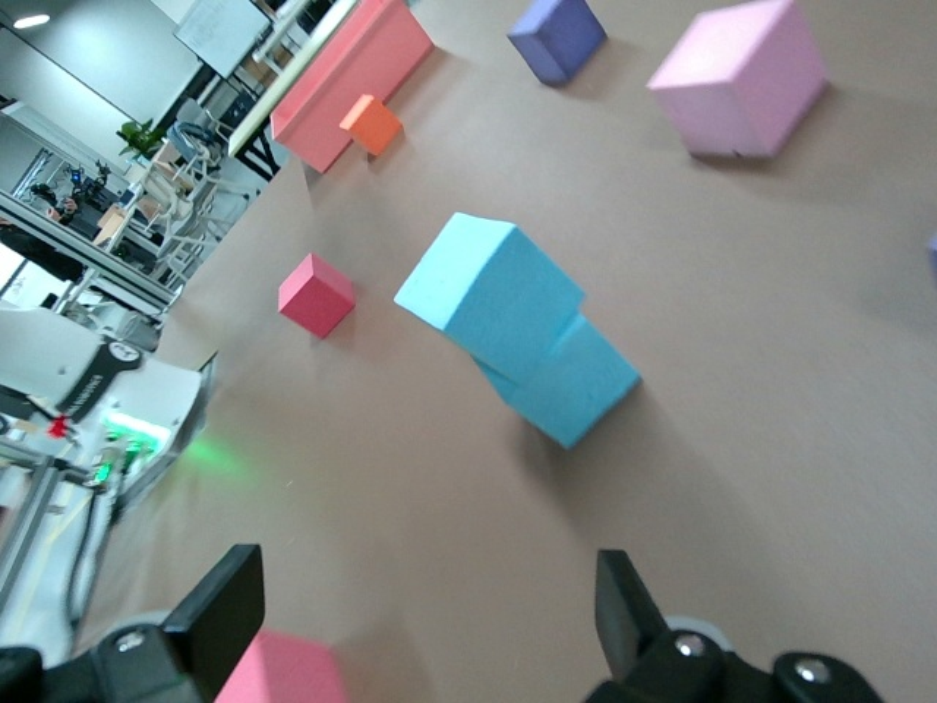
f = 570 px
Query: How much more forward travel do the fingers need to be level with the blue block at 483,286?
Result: 109 millimeters
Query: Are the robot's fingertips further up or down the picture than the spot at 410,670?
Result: up
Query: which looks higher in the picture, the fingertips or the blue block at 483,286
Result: the blue block at 483,286
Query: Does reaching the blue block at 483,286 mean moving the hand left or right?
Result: right
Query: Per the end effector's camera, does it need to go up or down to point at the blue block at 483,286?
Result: up
